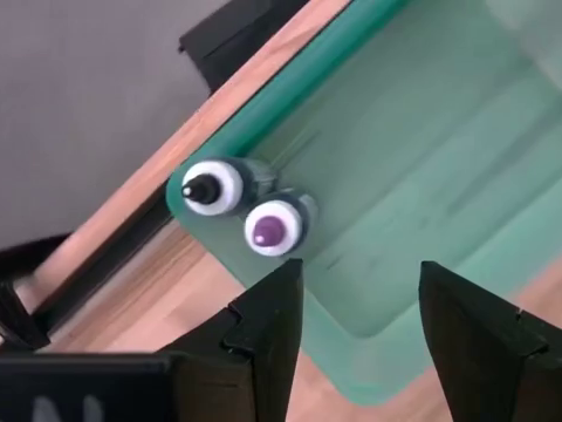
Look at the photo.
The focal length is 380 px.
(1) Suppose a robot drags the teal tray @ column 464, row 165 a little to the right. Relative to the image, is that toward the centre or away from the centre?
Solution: away from the centre
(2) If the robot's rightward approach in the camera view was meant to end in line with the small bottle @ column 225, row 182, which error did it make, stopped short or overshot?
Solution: overshot
